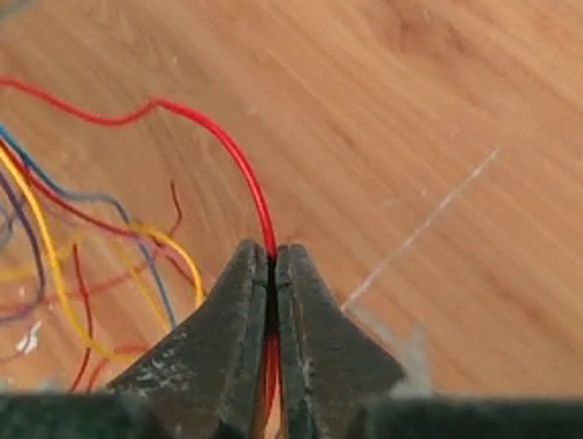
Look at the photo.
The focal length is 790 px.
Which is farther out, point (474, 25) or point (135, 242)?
Point (474, 25)
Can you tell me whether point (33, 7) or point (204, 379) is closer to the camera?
Point (204, 379)
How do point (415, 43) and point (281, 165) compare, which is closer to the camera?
Point (281, 165)
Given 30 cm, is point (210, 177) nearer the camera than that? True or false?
False
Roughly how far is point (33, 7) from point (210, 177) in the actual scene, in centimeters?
About 18.5 cm
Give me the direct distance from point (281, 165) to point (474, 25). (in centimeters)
About 19.6 cm
